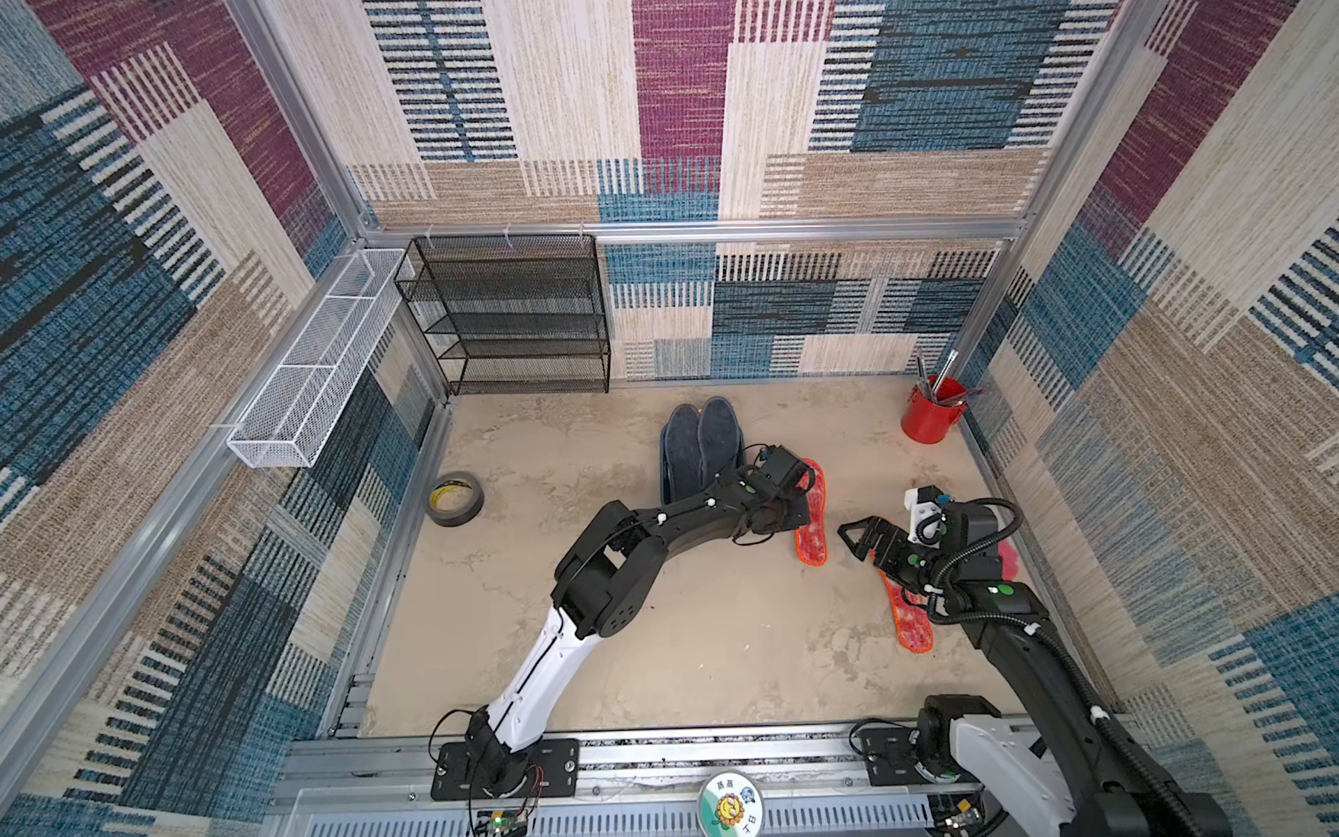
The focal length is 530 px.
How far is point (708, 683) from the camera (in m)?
0.83
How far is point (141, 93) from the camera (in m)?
0.57
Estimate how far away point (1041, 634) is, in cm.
54.2
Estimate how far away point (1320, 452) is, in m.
0.54
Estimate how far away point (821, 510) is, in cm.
100.7
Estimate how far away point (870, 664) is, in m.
0.84
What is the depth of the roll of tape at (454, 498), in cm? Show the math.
Physical span ≈ 11.9 cm
Edges: (423, 498), (485, 498)
Span in pixels = 485 − 423 = 62 px
Distance from the camera = focal length × physical span ÷ span in pixels = 530 × 11.9 ÷ 62 = 101.7 cm
